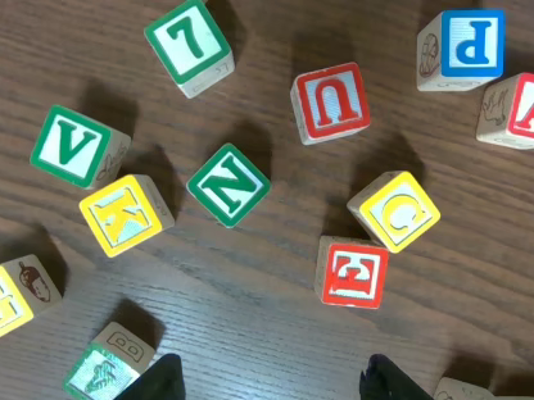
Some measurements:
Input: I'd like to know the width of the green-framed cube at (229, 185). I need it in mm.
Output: 30
